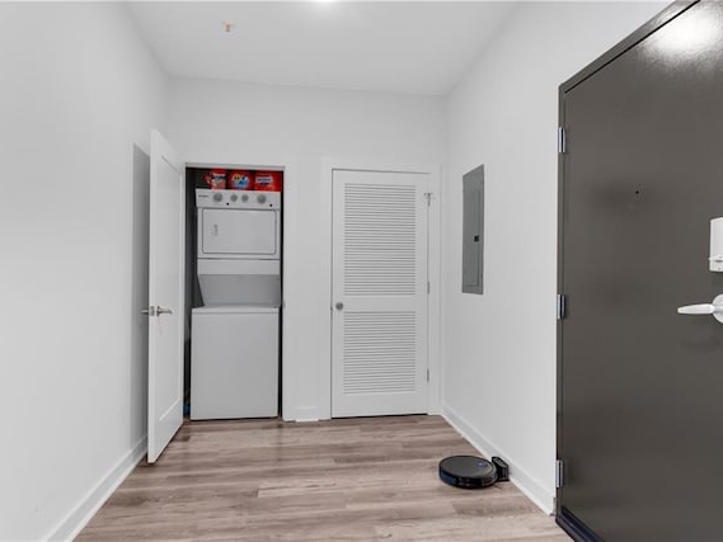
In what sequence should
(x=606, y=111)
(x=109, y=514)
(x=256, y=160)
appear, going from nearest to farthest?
(x=606, y=111), (x=109, y=514), (x=256, y=160)

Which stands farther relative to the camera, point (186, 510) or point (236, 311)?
point (236, 311)

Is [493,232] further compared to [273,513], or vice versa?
[493,232]

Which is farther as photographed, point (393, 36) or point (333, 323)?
point (333, 323)

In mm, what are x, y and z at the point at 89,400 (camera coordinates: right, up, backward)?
(-1260, -601, -2154)

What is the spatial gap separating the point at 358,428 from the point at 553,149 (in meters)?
2.34

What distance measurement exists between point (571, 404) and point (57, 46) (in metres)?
2.59

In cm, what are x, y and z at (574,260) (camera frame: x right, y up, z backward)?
(91, 4, -194)

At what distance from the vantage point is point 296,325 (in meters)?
3.59

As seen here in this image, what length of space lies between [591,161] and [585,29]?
578 mm

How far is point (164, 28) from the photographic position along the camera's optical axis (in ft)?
9.14

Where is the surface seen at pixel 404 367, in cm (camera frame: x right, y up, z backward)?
(35, -78, -371)

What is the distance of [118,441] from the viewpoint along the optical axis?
98.8 inches

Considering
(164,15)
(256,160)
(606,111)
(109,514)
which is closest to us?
(606,111)

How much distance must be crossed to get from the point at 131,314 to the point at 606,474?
2.50m

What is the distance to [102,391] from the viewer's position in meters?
2.29

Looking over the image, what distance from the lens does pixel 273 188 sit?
13.2ft

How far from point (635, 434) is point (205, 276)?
325 cm

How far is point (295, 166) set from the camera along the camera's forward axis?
3.59 m

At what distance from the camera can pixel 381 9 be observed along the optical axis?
8.36ft

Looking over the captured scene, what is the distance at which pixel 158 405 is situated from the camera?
277 centimetres

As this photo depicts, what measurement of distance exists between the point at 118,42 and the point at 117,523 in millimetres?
2405

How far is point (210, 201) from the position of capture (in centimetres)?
377
